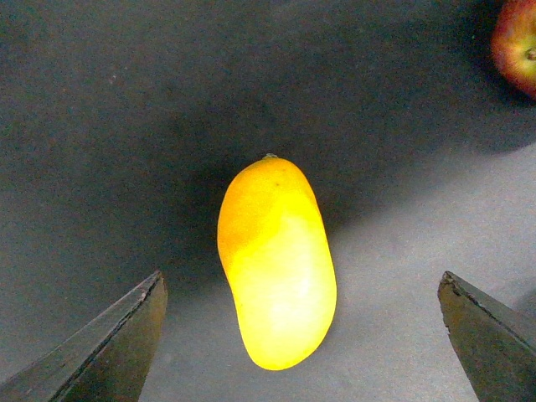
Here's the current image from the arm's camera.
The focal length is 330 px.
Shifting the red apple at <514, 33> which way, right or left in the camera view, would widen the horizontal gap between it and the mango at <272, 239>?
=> Right
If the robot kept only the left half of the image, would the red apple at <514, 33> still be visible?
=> No
